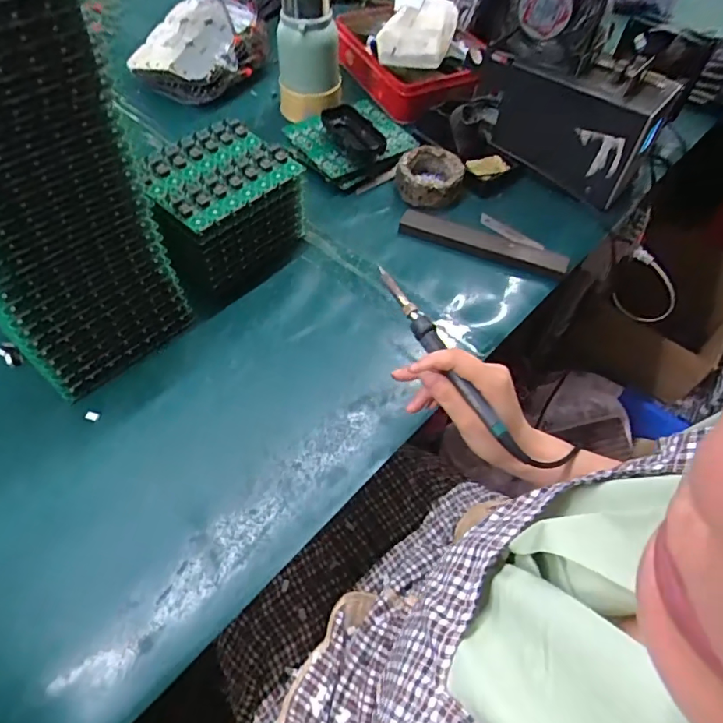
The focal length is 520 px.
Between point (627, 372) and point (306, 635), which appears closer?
point (306, 635)

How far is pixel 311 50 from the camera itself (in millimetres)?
698

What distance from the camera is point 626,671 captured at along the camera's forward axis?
0.627 feet

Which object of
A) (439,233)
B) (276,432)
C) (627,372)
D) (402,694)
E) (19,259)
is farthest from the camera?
(627,372)

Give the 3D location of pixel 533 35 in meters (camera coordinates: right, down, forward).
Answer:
(0.210, -0.398, 0.634)

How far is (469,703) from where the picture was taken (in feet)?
0.74

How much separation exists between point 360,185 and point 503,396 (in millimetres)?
412

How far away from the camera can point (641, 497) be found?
10.52 inches

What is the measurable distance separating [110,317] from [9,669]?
0.29 meters

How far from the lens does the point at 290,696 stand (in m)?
0.46

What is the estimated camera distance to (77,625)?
0.39m

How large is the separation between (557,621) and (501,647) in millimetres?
30

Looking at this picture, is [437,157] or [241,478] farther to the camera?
[437,157]

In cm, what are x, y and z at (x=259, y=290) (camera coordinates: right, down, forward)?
(-11.7, -8.2, 60.0)

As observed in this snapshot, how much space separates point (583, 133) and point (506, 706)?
2.116ft

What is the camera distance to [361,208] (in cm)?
68.3

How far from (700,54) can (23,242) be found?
885 millimetres

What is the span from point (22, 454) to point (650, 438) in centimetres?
111.2

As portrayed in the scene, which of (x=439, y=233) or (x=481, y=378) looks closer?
(x=481, y=378)

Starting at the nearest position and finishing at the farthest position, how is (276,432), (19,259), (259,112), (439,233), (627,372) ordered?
(19,259) → (276,432) → (439,233) → (259,112) → (627,372)

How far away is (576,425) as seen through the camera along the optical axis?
1.00 m

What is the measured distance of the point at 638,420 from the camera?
1.10 meters

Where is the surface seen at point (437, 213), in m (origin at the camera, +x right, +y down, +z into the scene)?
(0.098, -0.190, 0.669)
